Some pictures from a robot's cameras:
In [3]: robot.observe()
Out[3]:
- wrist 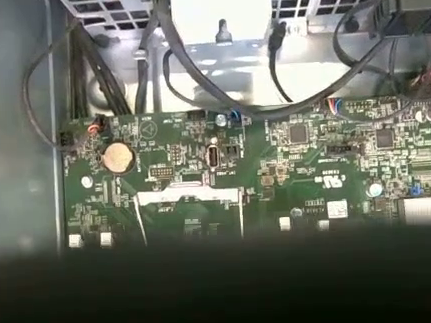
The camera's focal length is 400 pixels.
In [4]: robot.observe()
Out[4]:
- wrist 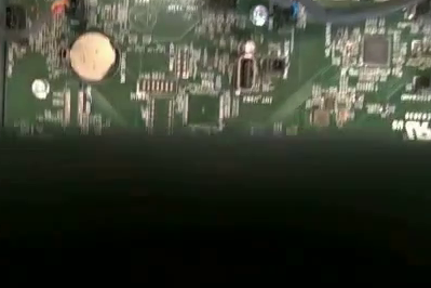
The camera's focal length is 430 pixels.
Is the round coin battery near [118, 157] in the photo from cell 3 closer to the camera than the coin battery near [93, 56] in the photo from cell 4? No
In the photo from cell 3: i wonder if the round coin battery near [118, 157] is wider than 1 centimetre Yes
